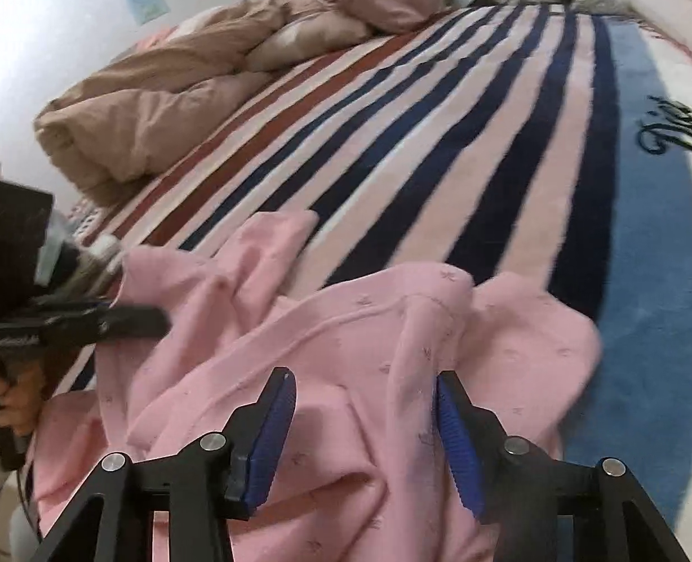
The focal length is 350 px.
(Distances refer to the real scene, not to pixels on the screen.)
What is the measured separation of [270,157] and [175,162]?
0.280 meters

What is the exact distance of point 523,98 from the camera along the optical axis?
0.966 feet

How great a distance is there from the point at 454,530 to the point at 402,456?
0.112 ft

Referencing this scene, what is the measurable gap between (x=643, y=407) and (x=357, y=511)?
124 mm

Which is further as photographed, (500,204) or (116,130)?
(116,130)

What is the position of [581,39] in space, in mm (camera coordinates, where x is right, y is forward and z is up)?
(385, 372, 411)

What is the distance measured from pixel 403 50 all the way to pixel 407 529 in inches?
28.01

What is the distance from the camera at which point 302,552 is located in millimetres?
93

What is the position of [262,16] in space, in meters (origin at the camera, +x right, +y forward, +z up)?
(-0.210, 0.653, 0.650)

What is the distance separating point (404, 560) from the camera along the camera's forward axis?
8.4cm

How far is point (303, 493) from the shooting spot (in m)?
0.107

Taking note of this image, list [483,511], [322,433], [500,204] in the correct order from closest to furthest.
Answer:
[483,511] → [322,433] → [500,204]

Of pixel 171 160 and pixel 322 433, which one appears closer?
pixel 322 433

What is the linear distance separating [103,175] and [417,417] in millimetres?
669

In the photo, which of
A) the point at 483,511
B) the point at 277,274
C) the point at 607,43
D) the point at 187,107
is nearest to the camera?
the point at 483,511

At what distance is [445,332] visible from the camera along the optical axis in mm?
124

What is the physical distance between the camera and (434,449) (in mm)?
105

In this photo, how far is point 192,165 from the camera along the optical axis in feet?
1.677

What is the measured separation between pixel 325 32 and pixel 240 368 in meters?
0.823

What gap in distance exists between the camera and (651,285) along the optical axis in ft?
0.419

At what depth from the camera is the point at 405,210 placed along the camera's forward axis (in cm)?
24.0

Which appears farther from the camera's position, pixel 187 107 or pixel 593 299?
pixel 187 107

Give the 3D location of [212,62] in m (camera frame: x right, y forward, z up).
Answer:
(-0.295, 0.612, 0.478)
